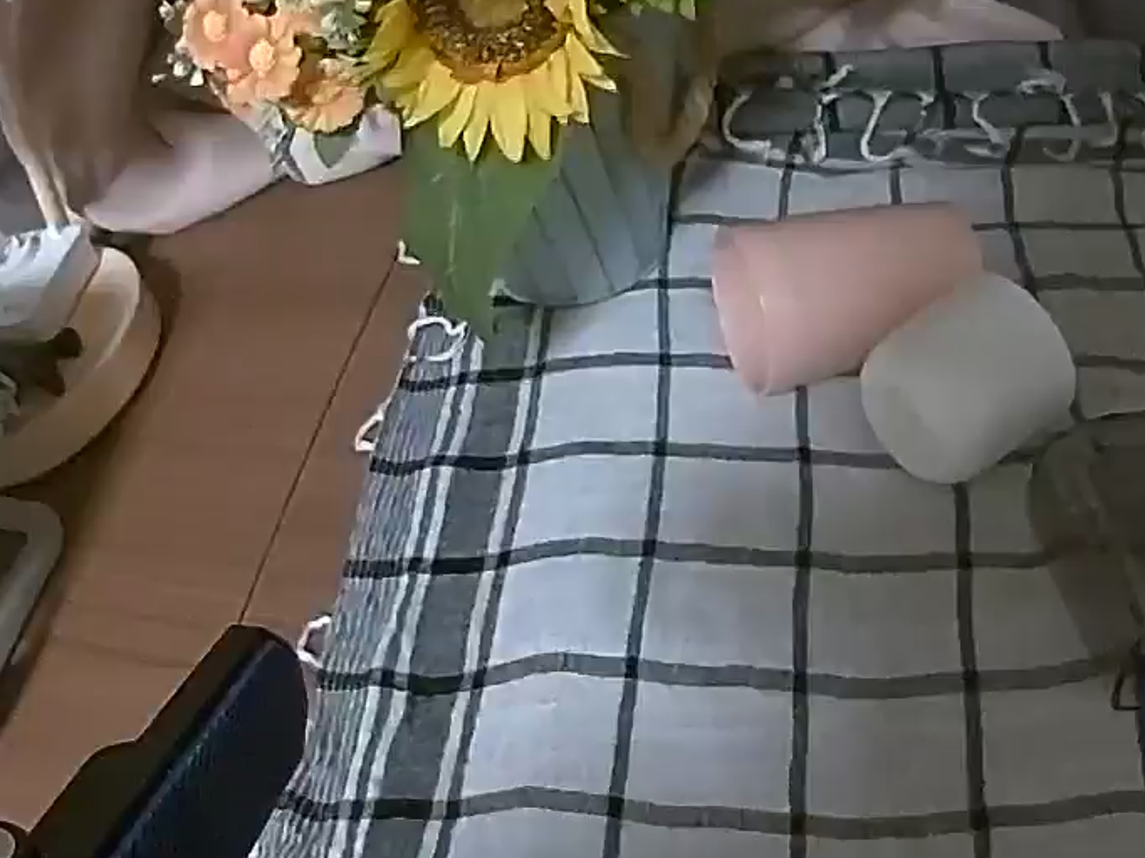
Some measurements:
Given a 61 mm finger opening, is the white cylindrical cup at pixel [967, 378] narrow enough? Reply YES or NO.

NO.

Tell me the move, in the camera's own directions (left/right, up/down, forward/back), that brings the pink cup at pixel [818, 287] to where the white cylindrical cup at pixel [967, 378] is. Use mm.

right 53 / down 35 / back 36

